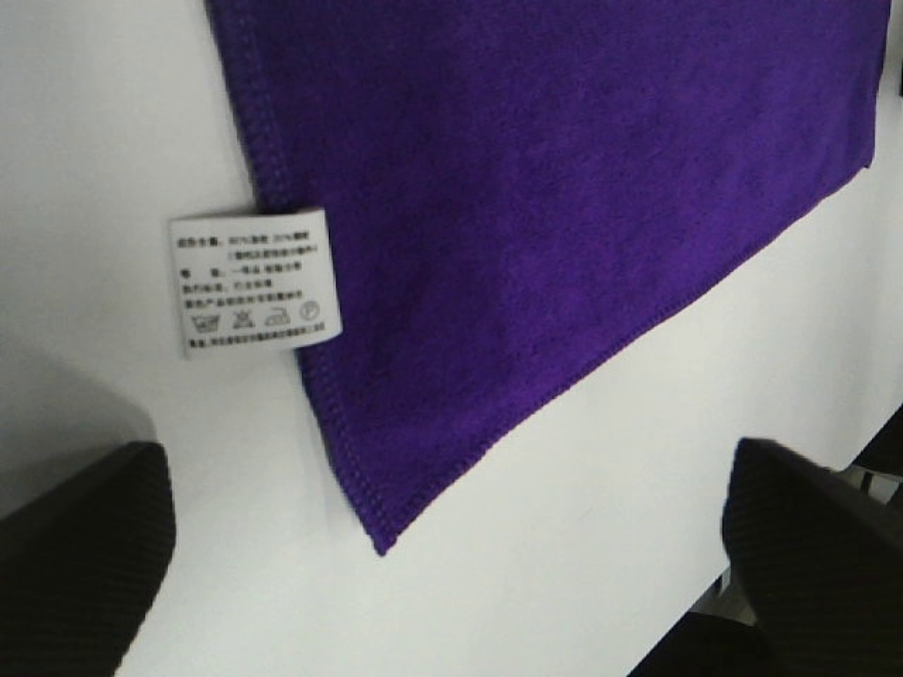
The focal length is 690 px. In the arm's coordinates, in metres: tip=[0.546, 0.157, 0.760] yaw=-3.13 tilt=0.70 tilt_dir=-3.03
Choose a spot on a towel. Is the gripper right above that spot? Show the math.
Towel: pixel (538, 175)
Going straight down, the gripper lands at: (340, 419)
Error right in the image ≈ 0.063 m
Error up in the image ≈ 0.046 m
Image right, in the arm's axes = (cos(yaw), sin(yaw)) = (cos(-3.13), sin(-3.13)) = (-1.000, -0.012)
Image up, in the arm's axes = (-sin(yaw), cos(yaw)) = (0.012, -1.000)
Move = error right · image right + error up · image up = 0.063 · (-1.000, -0.012) + 0.046 · (0.012, -1.000) = (-0.062, -0.047) m
New position = tip + move = (0.546, 0.157) + (-0.062, -0.047) = (0.484, 0.110) m
Length of the move = √((-0.062)² + (-0.047)²) = 0.078 m
Lined up (within 0.02 m)? 0.078 ≥ 0.02, so no
